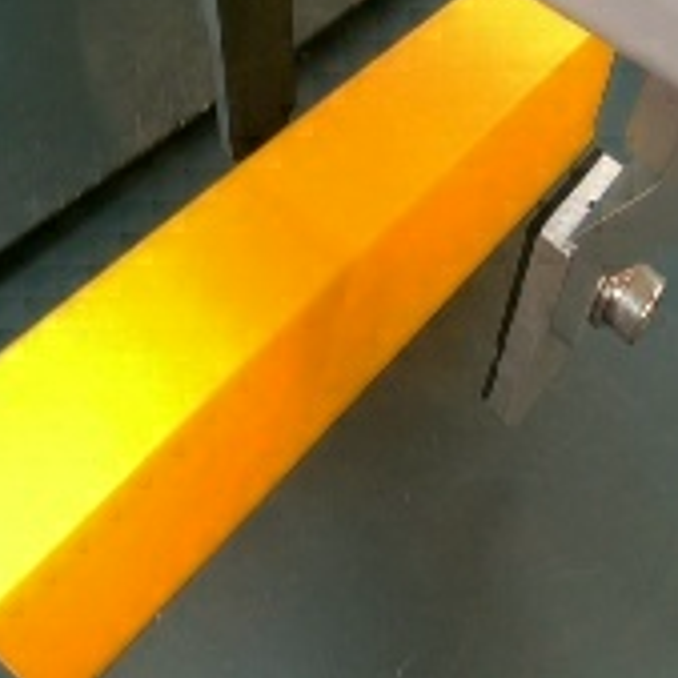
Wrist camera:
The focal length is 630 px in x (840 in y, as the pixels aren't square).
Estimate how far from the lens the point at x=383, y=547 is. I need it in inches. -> I'd estimate 5.5 inches.
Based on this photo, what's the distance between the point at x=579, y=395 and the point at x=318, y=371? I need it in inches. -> I'd say 2.7 inches.
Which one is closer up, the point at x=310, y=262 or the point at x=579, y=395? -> The point at x=310, y=262 is nearer.
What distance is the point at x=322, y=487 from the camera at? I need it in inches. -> The point at x=322, y=487 sits about 5.8 inches away.
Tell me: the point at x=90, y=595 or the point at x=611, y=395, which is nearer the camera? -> The point at x=90, y=595, by the look of it.
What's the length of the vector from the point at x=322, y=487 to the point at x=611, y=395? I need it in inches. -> Roughly 2.9 inches in a straight line.
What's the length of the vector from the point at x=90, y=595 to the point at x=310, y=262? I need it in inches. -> Estimated: 2.6 inches.
